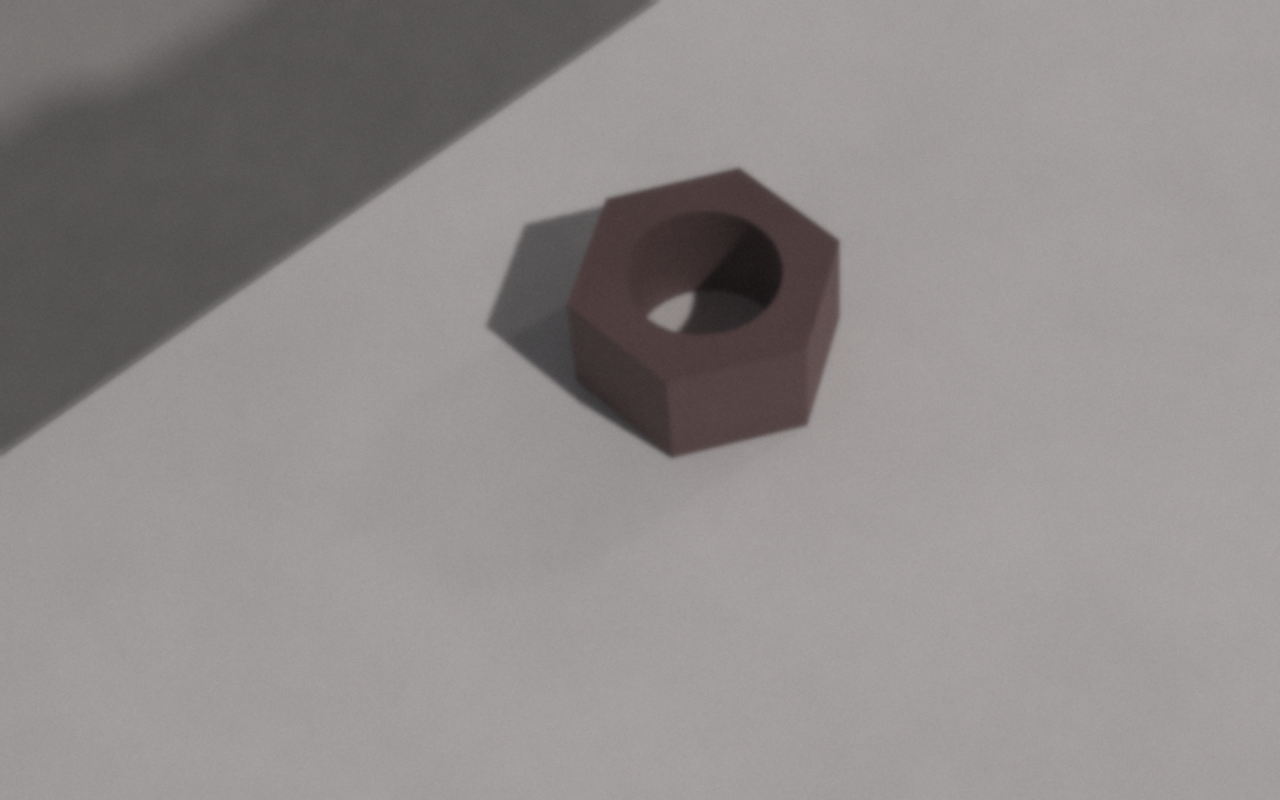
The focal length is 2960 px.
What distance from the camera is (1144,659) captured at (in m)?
0.44

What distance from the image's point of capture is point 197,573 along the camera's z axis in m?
0.46

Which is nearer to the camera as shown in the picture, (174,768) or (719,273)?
(174,768)

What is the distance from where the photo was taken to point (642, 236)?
469 millimetres

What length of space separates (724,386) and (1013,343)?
0.05m

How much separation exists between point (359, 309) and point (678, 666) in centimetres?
8.8

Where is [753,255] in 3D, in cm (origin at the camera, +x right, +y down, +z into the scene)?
(1.8, -2.3, 47.6)

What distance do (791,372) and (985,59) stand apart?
3.44 inches

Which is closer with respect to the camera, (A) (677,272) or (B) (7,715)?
(B) (7,715)

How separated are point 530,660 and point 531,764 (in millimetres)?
18

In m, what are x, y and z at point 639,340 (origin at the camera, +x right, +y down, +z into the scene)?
(0.000, -0.009, 0.457)

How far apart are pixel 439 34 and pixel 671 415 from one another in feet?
3.86

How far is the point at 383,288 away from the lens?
49.2 cm

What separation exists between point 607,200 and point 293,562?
0.251ft

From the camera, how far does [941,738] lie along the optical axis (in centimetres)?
43.6

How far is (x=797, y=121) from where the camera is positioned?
0.51 metres

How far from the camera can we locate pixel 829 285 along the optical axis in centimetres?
46.5

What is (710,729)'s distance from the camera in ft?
1.44

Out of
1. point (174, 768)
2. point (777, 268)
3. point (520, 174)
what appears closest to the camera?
point (174, 768)

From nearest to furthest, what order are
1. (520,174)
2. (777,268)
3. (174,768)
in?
(174,768) < (777,268) < (520,174)

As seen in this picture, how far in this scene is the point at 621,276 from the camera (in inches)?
18.28

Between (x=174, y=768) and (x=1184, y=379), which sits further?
(x=1184, y=379)

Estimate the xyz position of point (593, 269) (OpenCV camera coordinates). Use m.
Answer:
(-0.007, -0.021, 0.466)
